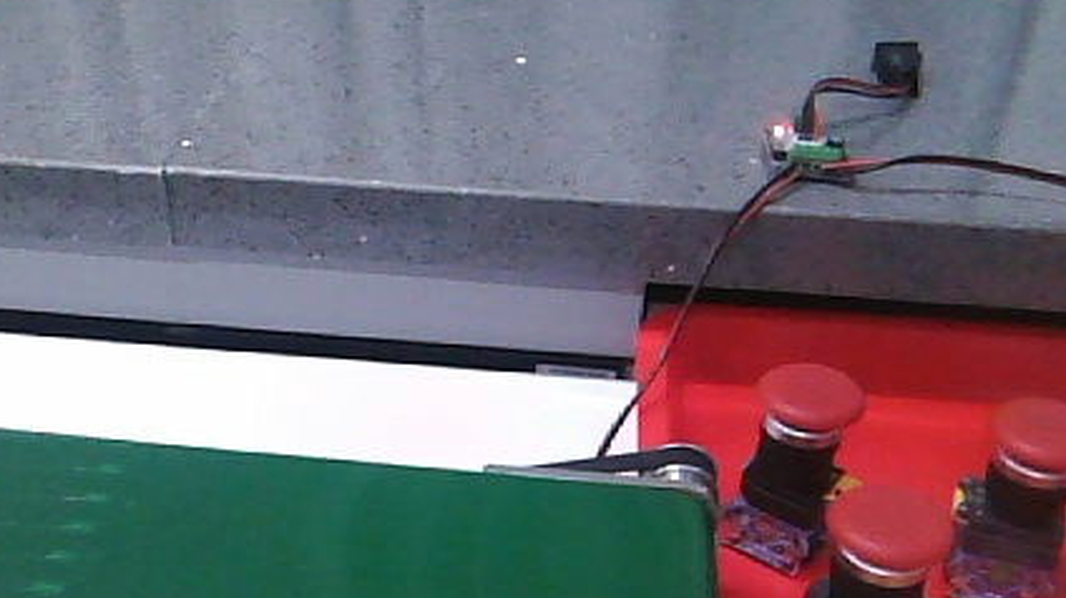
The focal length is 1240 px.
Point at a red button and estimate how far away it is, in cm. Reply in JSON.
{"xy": [813, 398], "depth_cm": 44.5}
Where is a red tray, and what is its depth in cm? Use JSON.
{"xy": [936, 378], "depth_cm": 56.8}
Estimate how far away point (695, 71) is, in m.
0.65
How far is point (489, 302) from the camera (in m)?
0.58
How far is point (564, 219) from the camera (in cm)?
54.0
